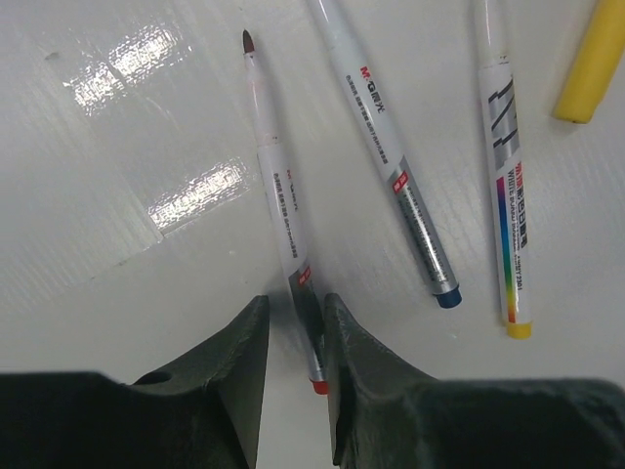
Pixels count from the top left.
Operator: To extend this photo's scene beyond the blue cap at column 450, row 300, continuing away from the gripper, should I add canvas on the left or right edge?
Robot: Right
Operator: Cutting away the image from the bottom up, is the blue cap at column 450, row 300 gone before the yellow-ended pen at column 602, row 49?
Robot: Yes
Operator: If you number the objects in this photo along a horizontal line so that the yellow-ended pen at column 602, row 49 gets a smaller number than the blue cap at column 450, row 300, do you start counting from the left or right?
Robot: Right
